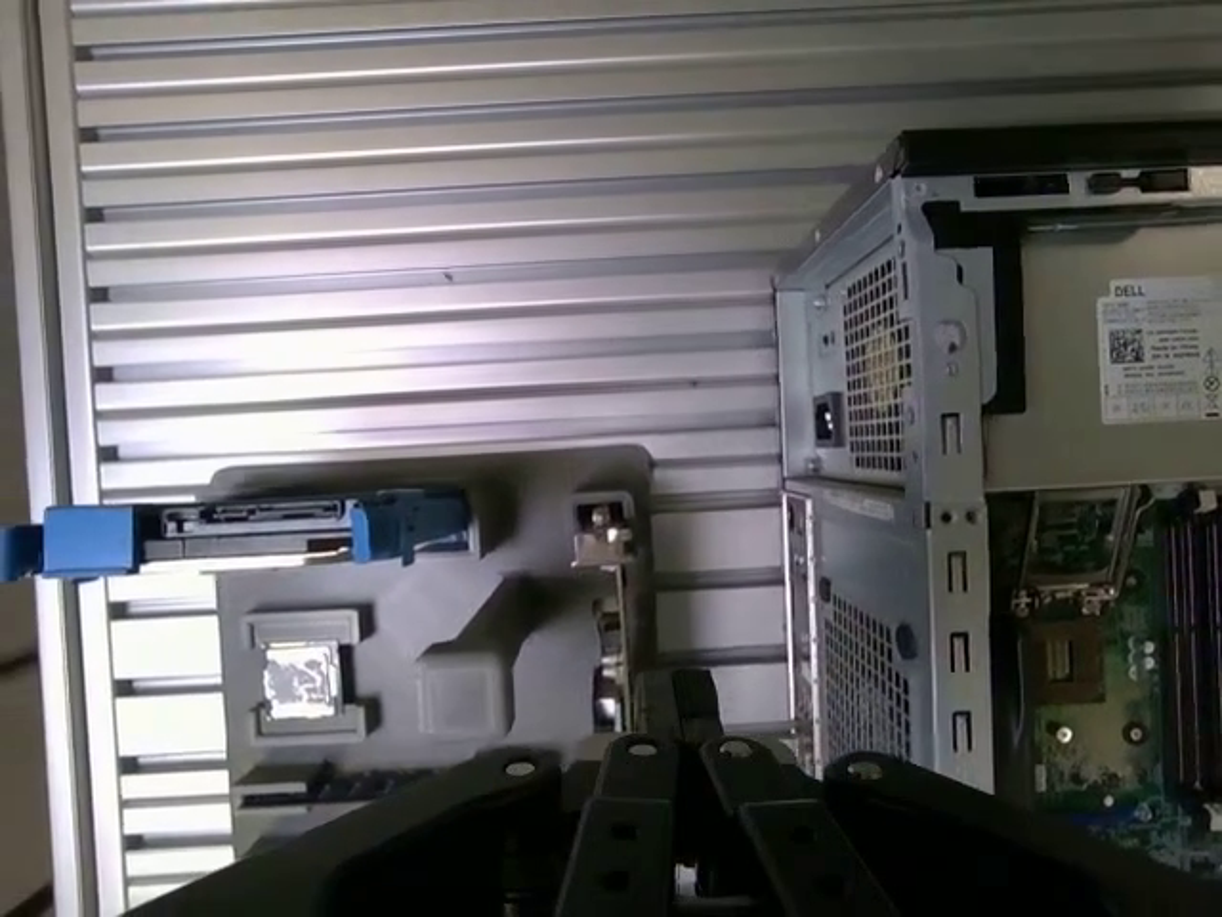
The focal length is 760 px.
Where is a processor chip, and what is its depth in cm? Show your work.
Pixel: (298, 669)
Edge pixels: (302, 642), (302, 717)
Size in pixels = 717 - 642 = 75 px
Physical size ≈ 3.6 cm
Depth = focal length × physical size / size in pixels = 760 × 3.6 / 75 = 36.5 cm
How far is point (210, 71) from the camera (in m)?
0.37
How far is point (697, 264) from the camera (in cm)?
37.3
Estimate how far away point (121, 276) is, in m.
0.38
